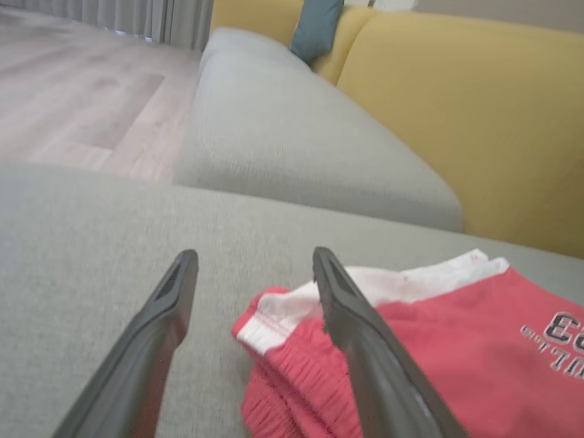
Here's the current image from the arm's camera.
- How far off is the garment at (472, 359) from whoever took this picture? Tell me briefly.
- That's 5.5 inches.
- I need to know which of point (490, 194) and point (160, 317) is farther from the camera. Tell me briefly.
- The farther one is point (490, 194).
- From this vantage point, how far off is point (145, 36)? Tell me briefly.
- Looks like 114.1 inches.
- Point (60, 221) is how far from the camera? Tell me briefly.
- It's 8.0 inches away.
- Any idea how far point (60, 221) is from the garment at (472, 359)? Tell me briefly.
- About 10.7 inches.
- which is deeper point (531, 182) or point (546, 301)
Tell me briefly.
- Point (531, 182), it's more distant.
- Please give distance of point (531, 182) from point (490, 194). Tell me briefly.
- It comes to 2.8 inches.
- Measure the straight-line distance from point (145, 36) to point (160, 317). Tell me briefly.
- I get 145.8 inches.
